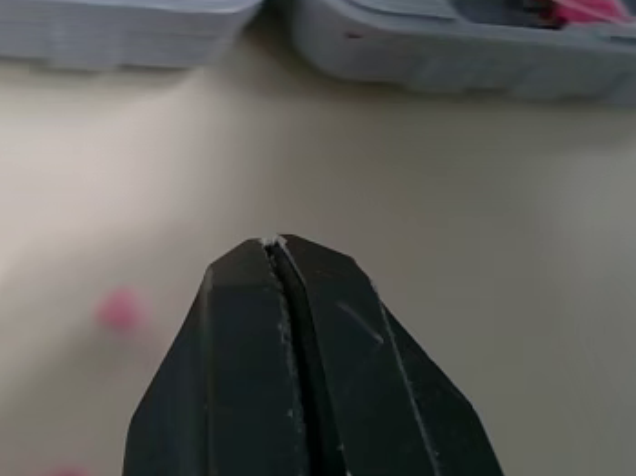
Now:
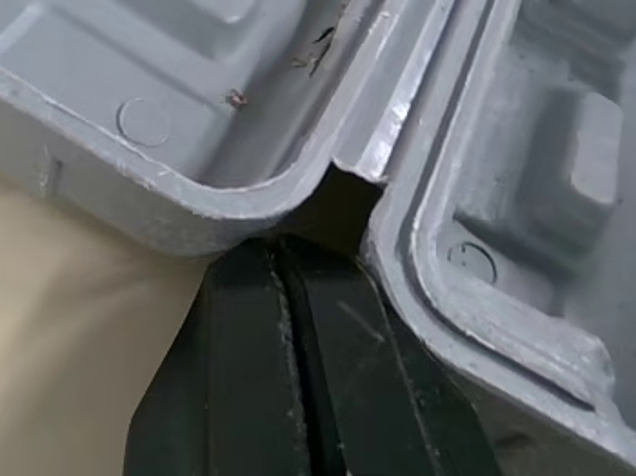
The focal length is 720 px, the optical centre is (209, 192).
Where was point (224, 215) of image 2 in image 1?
moved
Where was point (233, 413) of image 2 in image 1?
on the gripper
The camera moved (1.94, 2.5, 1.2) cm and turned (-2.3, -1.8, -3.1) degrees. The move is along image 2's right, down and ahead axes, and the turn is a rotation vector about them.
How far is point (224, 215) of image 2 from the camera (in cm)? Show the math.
Match in image 1: it moved, so can't triangulate
Estimated depth ≈ 7.8 cm
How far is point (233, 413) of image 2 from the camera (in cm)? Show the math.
Match in image 1: it moves with the camera, so can't triangulate
Estimated depth ≈ 6.0 cm
